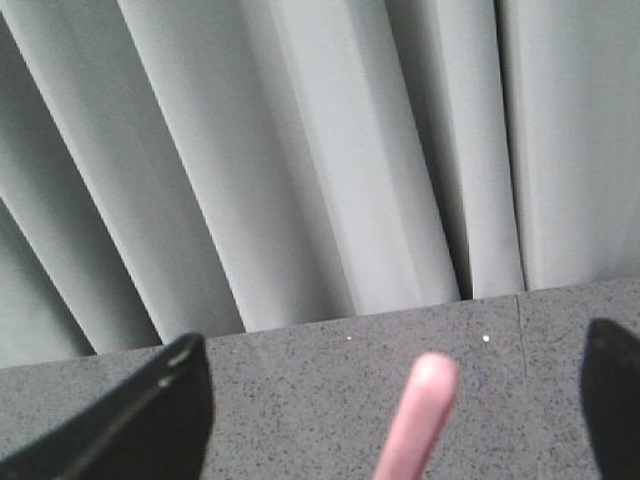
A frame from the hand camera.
- the chopstick distance from viewpoint: 4.2 inches
